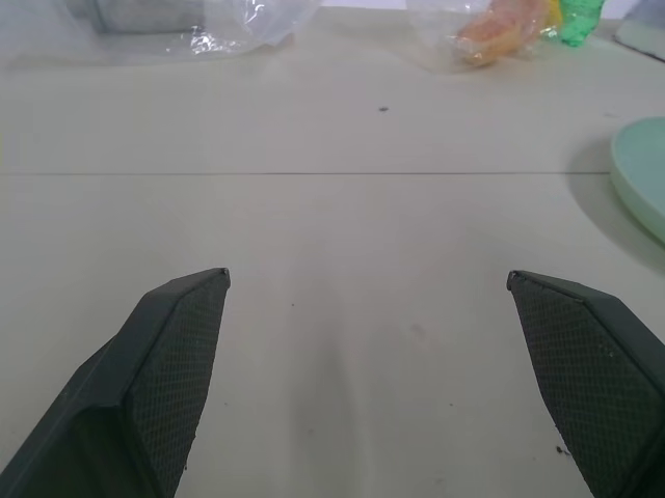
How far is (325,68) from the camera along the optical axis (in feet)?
1.300

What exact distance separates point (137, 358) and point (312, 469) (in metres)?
0.095

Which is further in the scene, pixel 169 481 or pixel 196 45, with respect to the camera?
pixel 196 45

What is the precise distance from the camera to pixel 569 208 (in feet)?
0.836

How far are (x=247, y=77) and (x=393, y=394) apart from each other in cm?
32.4

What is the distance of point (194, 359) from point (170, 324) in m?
0.013

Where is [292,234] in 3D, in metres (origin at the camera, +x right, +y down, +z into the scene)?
(-0.022, -0.008, 0.222)

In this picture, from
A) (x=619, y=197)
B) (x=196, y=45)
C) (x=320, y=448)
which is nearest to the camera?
(x=320, y=448)

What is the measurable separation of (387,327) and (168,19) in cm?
37.0

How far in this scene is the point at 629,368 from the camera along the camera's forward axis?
0.204ft

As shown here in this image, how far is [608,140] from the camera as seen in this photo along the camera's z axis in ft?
1.063

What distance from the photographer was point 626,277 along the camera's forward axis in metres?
0.213

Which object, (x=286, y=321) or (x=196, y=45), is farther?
(x=196, y=45)

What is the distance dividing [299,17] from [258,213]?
311mm

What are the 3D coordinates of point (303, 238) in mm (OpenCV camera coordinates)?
(-15, -7, 221)

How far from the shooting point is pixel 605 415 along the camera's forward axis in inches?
2.64

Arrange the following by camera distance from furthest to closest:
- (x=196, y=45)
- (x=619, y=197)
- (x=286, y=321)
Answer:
(x=196, y=45) > (x=619, y=197) > (x=286, y=321)

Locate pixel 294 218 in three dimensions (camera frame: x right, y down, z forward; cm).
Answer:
(-2.1, -1.8, 23.3)

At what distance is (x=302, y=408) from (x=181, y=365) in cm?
8.9

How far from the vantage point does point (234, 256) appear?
0.207 meters

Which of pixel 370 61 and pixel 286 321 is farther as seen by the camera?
pixel 370 61

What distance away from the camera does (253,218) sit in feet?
0.756

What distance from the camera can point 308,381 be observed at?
0.521 feet
